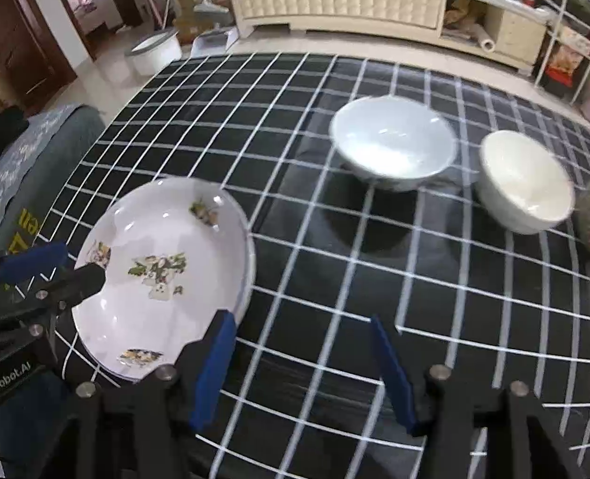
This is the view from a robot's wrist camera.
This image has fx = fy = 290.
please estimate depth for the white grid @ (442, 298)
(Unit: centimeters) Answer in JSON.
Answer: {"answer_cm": 21.7}
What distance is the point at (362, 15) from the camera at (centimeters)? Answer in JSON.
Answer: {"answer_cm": 113.6}
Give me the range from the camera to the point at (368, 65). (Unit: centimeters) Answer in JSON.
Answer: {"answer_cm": 38.6}
